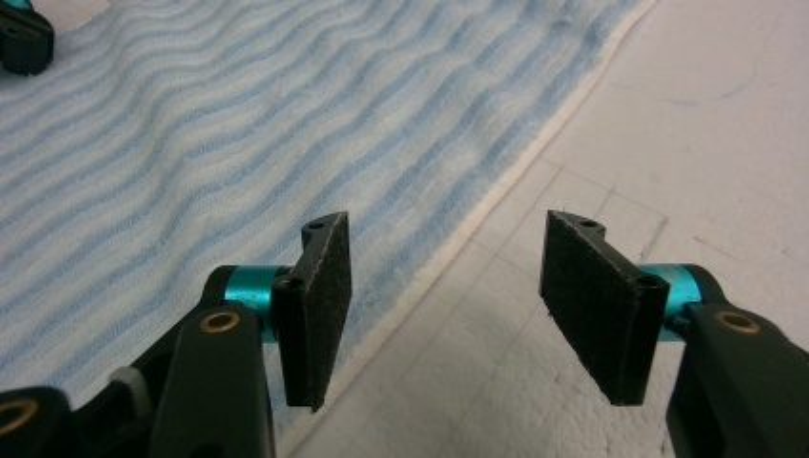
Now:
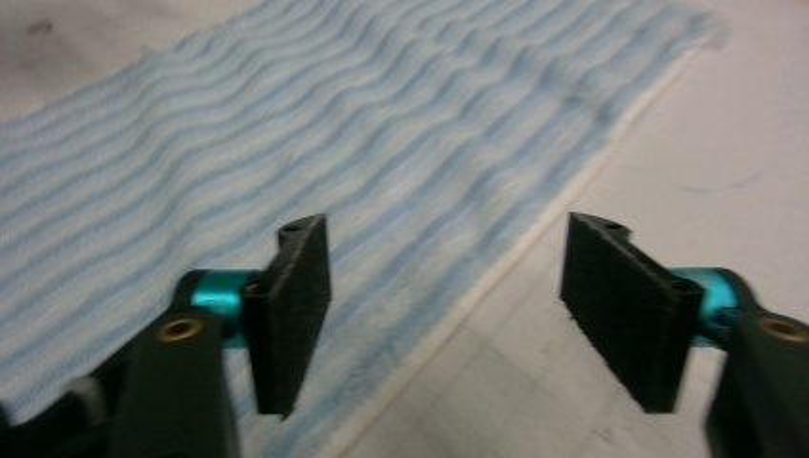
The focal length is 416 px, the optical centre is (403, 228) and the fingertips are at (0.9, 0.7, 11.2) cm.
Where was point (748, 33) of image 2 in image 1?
out of view
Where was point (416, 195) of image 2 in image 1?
[413, 122]
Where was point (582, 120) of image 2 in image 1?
[571, 42]
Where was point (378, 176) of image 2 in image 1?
[372, 106]
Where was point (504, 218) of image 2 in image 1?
[505, 135]
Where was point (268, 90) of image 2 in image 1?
[248, 34]
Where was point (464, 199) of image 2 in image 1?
[462, 122]
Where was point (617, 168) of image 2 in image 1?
[609, 86]
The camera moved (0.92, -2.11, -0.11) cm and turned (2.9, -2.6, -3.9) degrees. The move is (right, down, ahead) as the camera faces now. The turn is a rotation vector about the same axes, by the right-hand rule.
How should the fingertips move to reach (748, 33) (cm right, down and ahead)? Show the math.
Match in image 1: out of view, so can't triangulate
Depth by eye ≈ 24.2 cm
Right of the camera ≈ 20.2 cm
Down from the camera ≈ -11.5 cm
From the fingertips = (right, down, depth) - fingertips = (20.2, -11.5, 24.2) - (0.9, 0.7, 11.2) = (19.3, -12.2, 13.0) cm
Would closing now pinch that exact spot? no
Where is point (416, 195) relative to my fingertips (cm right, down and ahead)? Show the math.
Match in image 1: (413, 122)
Lens distortion: small
With the camera's turn undone = (413, 122) rotated by (-2.9, 2.6, 3.9) degrees = (438, 145)
Shift in y = 145 - 195 = -50 px
Pixels from centre = 145 - 228 = -83 px
Depth = (focal length · move down - pixels from centre · move ahead) / shift = (416 · (-2.11) - (-83) · (-0.11)) / (-50) = (-877.76 - 9.13) / (-50) = -886.89 / (-50) = 17.7 cm
Right of the camera = (x - centre x) · depth / focal length = (416 - 403) · 17.7 / 416 = 0.6 cm
Down from the camera = (y - centre y) · depth / focal length = (195 - 228) · 17.7 / 416 = -1.4 cm
From the fingertips = (right, down, depth) - fingertips = (0.6, -1.4, 17.7) - (0.9, 0.7, 11.2) = (-0.3, -2.1, 6.5) cm
Would closing now pinch that exact spot? no
